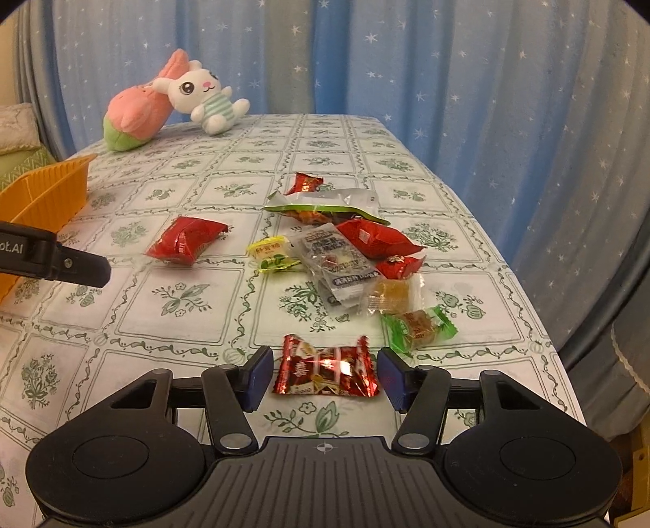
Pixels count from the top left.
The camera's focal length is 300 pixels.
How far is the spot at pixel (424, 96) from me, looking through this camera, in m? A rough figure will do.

I'd estimate 0.67m.

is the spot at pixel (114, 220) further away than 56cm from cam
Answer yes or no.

no

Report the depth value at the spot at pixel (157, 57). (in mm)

Around 673mm.

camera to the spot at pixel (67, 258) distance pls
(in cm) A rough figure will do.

It's roughly 12cm from the lens.

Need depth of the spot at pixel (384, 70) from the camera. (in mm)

Depth: 623mm.

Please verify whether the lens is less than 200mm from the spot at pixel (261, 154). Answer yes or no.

no

